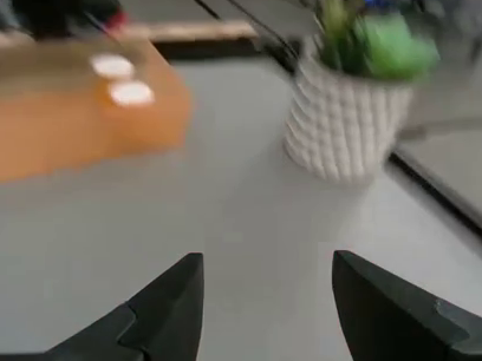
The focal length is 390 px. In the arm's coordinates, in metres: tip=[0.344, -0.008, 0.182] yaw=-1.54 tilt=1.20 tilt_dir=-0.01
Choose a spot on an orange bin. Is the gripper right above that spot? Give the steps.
Orange bin: pixel (31, 120)
Going straight down, the gripper lands: below the image
Gap right in the image ≈ -0.197 m
Gap up in the image ≈ 0.251 m
Image right, in the arm's axes = (cos(yaw), sin(yaw)) = (cos(-1.54), sin(-1.54)) = (0.031, -1.000)
Image up, in the arm's axes = (-sin(yaw), cos(yaw)) = (1.000, 0.031)
Move = gap right * image right + gap up * image up = -0.197 * (0.031, -1.000) + 0.251 * (1.000, 0.031) = (0.245, 0.205) m
Goal = tip + move = (0.344, -0.008) + (0.245, 0.205) = (0.589, 0.197) m
Distance to move = sqrt(0.245^2 + 0.205^2) = 0.319 m
Lined up (within 0.02 m)? 0.319 >= 0.02, so no
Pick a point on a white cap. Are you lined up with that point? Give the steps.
White cap: pixel (112, 66)
Going straight down, the gripper lands: below the image
Gap right in the image ≈ -0.154 m
Gap up in the image ≈ 0.385 m
Image right, in the arm's axes = (cos(yaw), sin(yaw)) = (cos(-1.54), sin(-1.54)) = (0.031, -1.000)
Image up, in the arm's axes = (-sin(yaw), cos(yaw)) = (1.000, 0.031)
Move = gap right * image right + gap up * image up = -0.154 * (0.031, -1.000) + 0.385 * (1.000, 0.031) = (0.380, 0.166) m
Goal = tip + move = (0.344, -0.008) + (0.380, 0.166) = (0.724, 0.158) m
Distance to move = sqrt(0.380^2 + 0.166^2) = 0.415 m
Lined up (within 0.02 m)? 0.415 >= 0.02, so no
